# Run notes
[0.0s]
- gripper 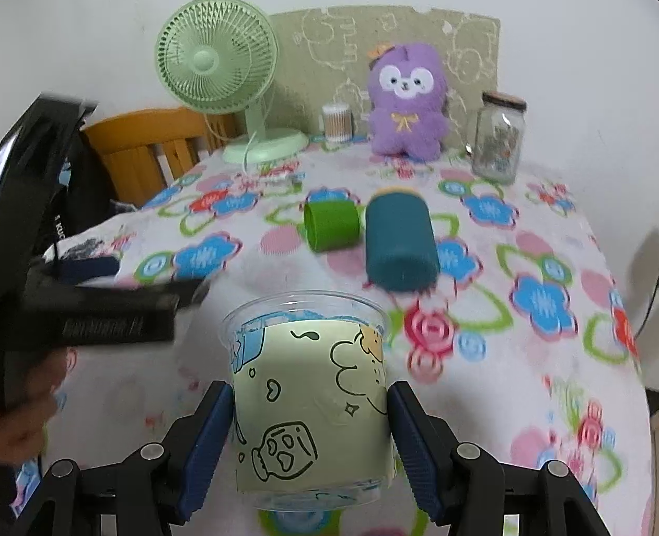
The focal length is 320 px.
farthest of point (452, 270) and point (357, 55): Point (357, 55)
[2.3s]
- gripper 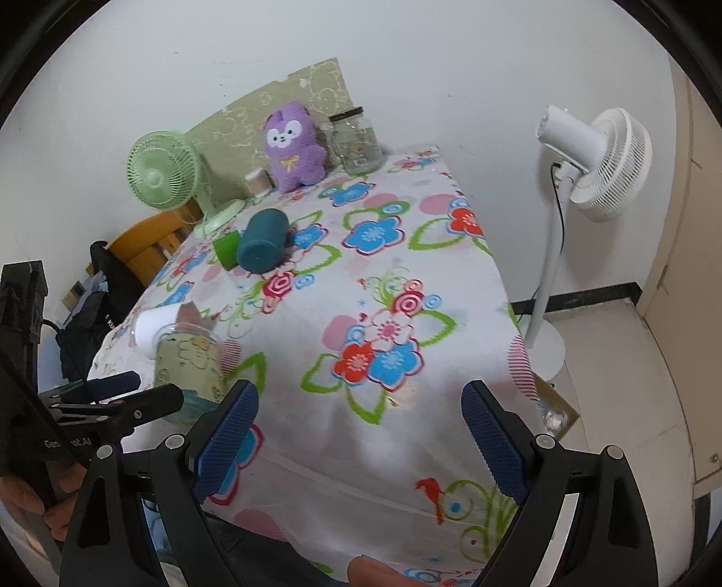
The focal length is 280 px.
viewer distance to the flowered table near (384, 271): 28.2 centimetres
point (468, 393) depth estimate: 10.5 centimetres
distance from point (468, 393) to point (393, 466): 8.0 centimetres
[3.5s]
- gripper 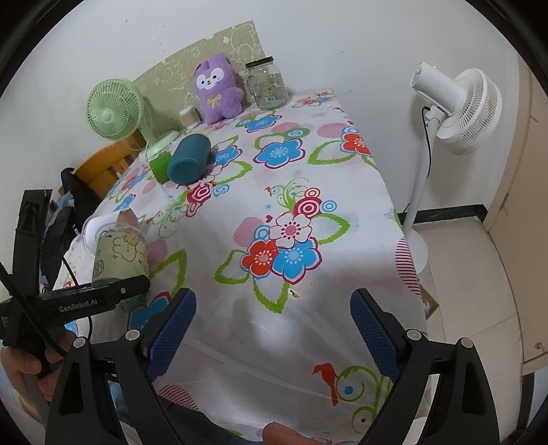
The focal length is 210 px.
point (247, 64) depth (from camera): 39.4 centimetres
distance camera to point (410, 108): 51.7 centimetres
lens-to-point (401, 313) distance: 12.0 centimetres
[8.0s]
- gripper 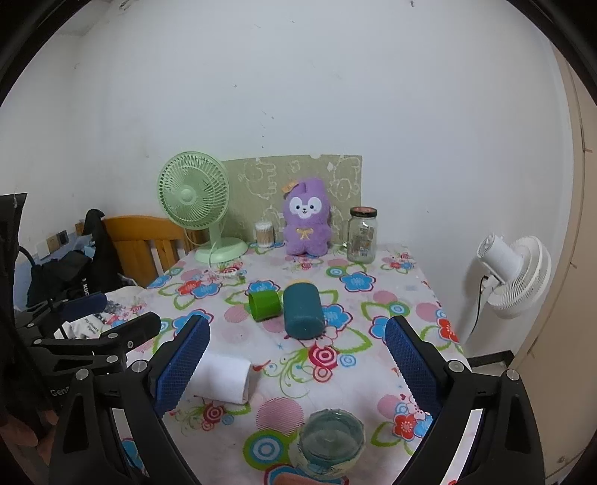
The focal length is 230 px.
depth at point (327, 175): 67.4 centimetres
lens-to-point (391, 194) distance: 66.2 centimetres
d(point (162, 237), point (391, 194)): 86.2 centimetres
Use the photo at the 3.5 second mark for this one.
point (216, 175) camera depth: 31.8 centimetres
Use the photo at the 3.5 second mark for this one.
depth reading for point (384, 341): 6.9 centimetres
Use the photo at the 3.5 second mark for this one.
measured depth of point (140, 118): 47.5 centimetres
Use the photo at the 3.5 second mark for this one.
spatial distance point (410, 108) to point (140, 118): 88.3 centimetres
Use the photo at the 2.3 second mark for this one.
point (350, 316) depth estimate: 25.3 centimetres
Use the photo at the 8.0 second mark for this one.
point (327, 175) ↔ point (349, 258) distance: 26.3 centimetres
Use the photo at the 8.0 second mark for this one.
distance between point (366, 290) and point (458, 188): 50.3 centimetres
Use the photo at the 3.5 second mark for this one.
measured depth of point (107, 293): 12.4 centimetres
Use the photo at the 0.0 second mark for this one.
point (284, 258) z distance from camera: 34.0 centimetres
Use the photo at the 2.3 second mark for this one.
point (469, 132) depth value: 55.2 centimetres
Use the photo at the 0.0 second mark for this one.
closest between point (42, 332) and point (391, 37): Point (42, 332)
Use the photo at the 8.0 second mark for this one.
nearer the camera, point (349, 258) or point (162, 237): Point (349, 258)
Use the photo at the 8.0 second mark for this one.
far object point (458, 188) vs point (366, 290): Point (458, 188)
